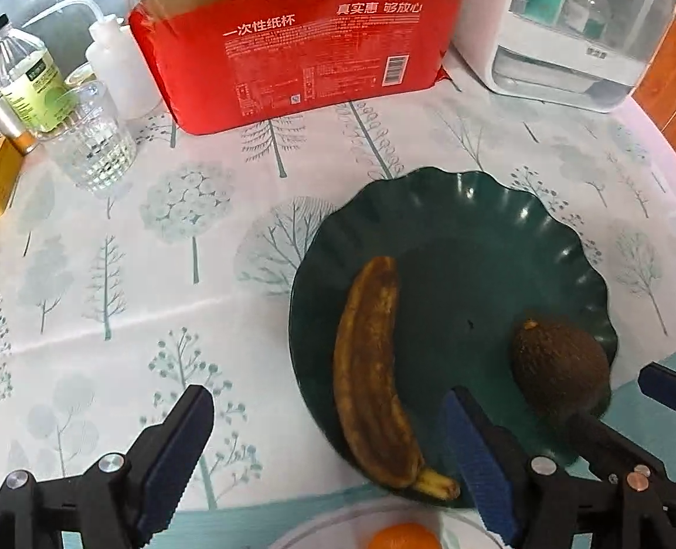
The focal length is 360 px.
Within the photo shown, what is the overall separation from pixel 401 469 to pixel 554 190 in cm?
28.8

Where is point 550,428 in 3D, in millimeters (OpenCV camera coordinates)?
(147, 103, 200)

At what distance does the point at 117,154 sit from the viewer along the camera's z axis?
0.294m

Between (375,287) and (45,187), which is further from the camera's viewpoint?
(45,187)

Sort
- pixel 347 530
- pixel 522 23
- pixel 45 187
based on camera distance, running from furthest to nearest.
pixel 45 187 > pixel 522 23 > pixel 347 530

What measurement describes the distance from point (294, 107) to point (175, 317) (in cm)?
22.1

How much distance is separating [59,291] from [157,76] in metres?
0.205

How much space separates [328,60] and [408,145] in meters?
0.106

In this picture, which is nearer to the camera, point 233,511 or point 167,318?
point 233,511

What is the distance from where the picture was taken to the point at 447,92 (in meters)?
0.353

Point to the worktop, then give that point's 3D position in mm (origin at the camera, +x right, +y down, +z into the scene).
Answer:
(91, 311), at (-198, 27, 241)

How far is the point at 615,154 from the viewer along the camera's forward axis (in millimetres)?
331

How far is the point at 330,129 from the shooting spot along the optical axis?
12.60 inches

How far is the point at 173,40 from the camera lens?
201mm

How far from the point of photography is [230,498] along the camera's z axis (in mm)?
190

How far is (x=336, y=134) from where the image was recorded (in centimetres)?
31.7

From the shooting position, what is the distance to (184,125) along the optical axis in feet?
1.003

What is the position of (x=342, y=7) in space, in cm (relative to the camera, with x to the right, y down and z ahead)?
(0.6, -20.8, 22.5)
